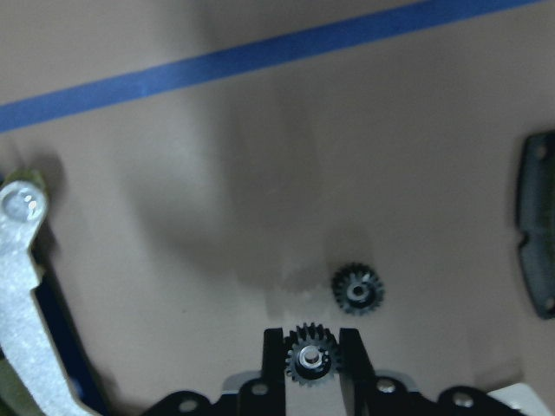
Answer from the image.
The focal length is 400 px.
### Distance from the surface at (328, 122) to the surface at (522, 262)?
10.9 centimeters

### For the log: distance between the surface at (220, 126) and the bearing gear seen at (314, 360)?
9.8 centimeters

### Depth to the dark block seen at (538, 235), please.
17.5 centimeters

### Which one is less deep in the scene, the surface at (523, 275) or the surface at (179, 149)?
the surface at (179, 149)

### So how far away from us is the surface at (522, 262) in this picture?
18.1 centimeters

